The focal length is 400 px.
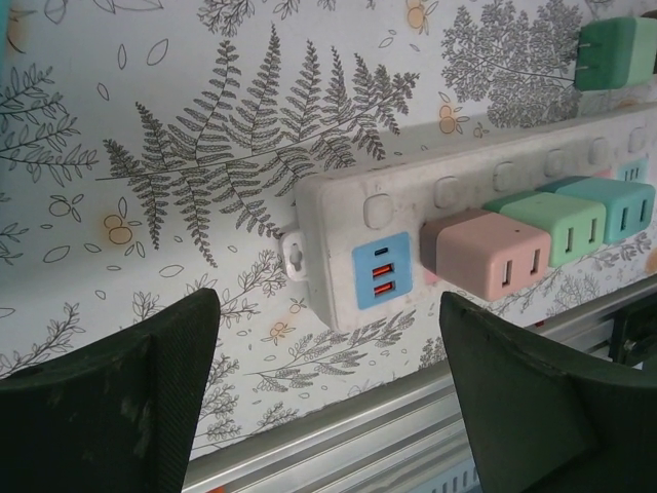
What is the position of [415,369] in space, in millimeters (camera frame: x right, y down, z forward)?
(62, 84, 275)

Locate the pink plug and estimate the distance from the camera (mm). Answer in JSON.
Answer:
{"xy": [482, 257], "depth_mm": 171}

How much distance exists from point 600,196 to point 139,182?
22.2 centimetres

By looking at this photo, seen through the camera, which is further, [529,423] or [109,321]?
[109,321]

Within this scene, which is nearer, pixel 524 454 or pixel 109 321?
pixel 524 454

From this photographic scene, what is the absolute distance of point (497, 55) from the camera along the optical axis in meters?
0.24

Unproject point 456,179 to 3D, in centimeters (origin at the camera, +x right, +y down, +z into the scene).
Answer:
(6.7, -3.5, 20.5)

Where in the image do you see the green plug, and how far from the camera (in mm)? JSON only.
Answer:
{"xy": [554, 228], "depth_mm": 183}

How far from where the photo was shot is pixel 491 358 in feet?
0.33

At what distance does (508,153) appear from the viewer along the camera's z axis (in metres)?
0.22

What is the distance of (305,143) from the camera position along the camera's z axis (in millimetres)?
198

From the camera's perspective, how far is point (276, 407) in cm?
23.2

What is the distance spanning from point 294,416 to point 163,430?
152 millimetres

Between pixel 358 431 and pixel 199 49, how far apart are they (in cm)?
24.3

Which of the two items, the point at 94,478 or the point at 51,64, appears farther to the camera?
the point at 51,64

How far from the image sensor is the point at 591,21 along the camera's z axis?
264mm

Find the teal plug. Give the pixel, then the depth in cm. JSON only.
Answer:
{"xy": [621, 212], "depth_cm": 20.1}

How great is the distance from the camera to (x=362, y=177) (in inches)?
7.20

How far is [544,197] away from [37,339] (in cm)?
25.0

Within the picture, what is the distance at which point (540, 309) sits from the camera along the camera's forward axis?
1.061ft
